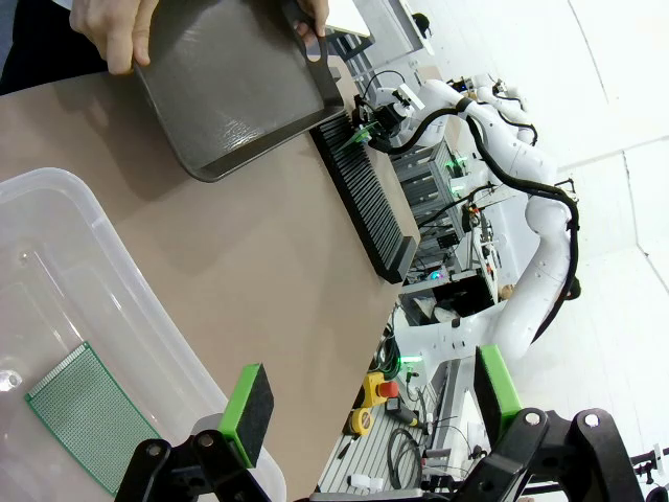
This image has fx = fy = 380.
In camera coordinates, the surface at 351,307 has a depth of 67.9 centimetres.
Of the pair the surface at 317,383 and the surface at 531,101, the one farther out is the surface at 531,101.
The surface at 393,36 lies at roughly 344.6 centimetres from the camera.
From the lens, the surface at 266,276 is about 50.8 centimetres away.
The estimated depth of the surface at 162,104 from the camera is 35.8 centimetres.
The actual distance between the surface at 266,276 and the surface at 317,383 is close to 17.7 centimetres.
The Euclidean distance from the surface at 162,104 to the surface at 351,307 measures 46.5 centimetres.
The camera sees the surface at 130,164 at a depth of 35.7 centimetres.
